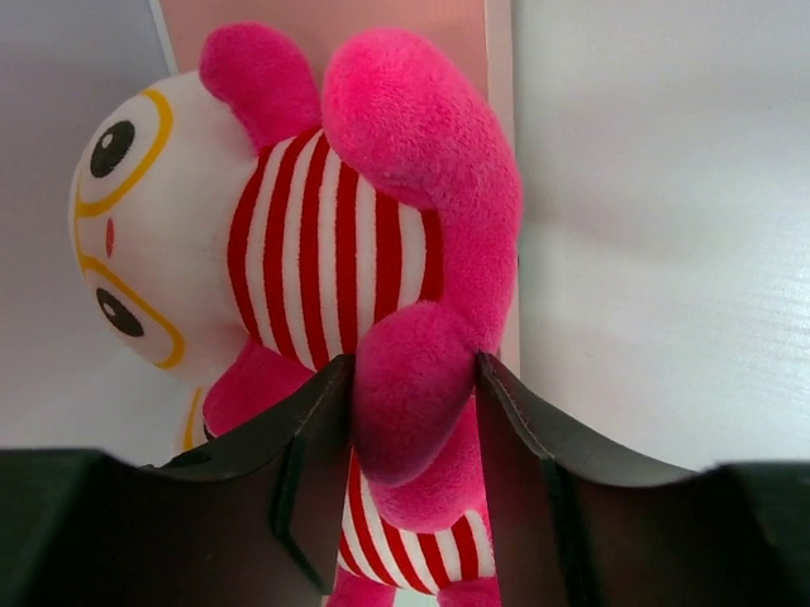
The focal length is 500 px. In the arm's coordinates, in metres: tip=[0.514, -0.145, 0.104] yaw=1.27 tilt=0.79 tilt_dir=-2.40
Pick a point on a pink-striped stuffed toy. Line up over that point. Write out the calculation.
Pink-striped stuffed toy: pixel (271, 226)
Going straight down, the gripper lands at: (539, 282)
Error right in the picture ~ -0.043 m
Error up in the picture ~ 0.039 m
Picture right, in the arm's axes = (cos(yaw), sin(yaw)) = (cos(1.27), sin(1.27)) = (0.296, 0.955)
Picture up, in the arm's axes = (-sin(yaw), cos(yaw)) = (-0.955, 0.296)
Move = error right * picture right + error up * picture up = -0.043 * (0.296, 0.955) + 0.039 * (-0.955, 0.296) = (-0.050, -0.030) m
Target = tip + move = (0.514, -0.145) + (-0.050, -0.030) = (0.464, -0.175) m
Length of the move = sqrt((-0.050)**2 + (-0.030)**2) = 0.058 m
Already lined up (within 0.02 m)? 0.058 >= 0.02, so no
